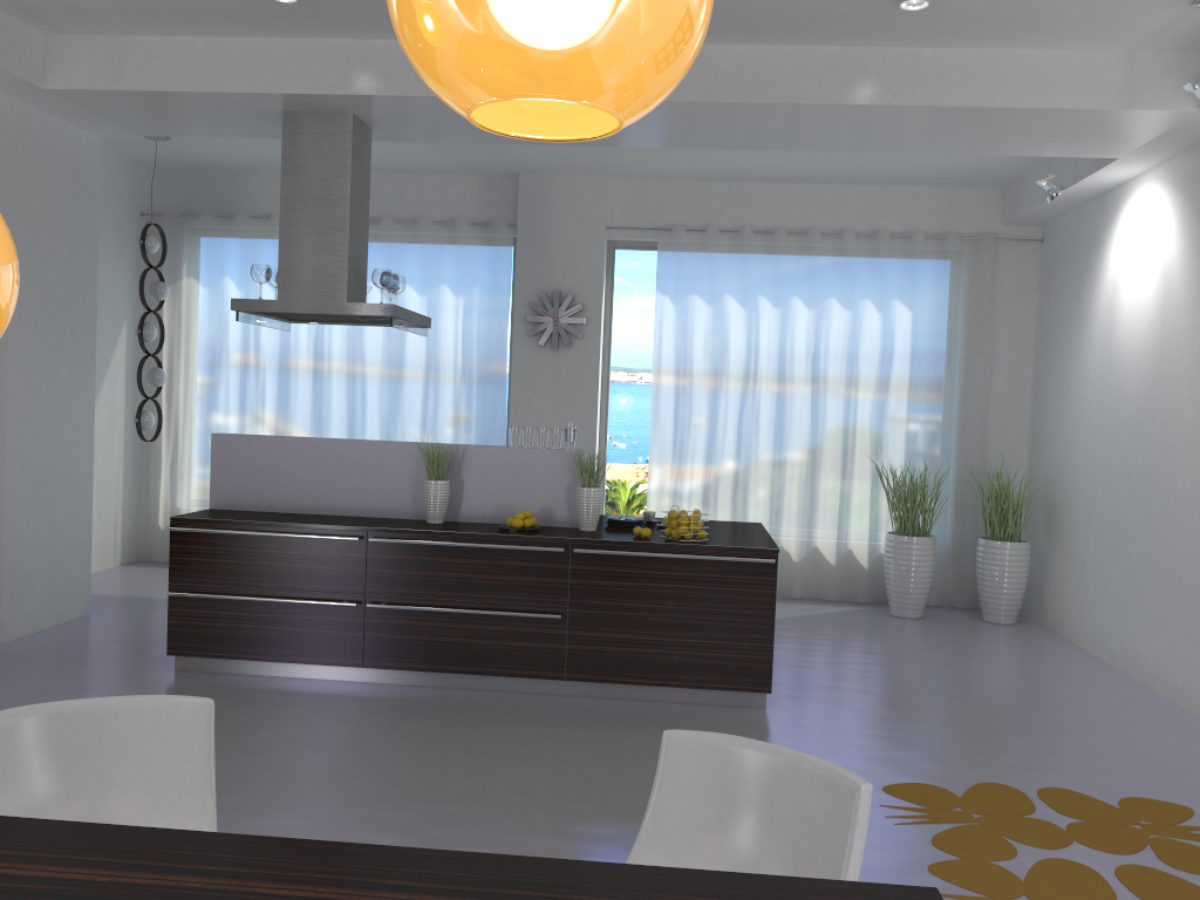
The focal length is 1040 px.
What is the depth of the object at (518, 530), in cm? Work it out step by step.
Endpoints: (498, 529), (539, 528)
Real size ≈ 22.5 cm
Size in pixels = √((539 − 498)² + (529 − 528)²) = 41 px
Depth = focal length × real size / size in pixels = 1040 × 22.5 / 41 = 570.7 cm
